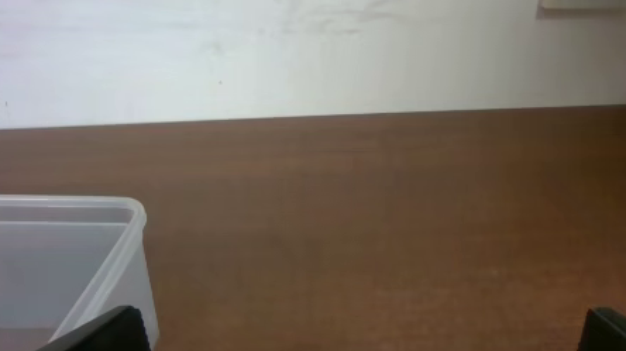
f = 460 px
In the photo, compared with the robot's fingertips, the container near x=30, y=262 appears higher.
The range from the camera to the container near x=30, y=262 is 281 millimetres.
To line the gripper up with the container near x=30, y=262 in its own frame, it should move 205 millimetres to the left and 102 millimetres down.
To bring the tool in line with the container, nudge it left.
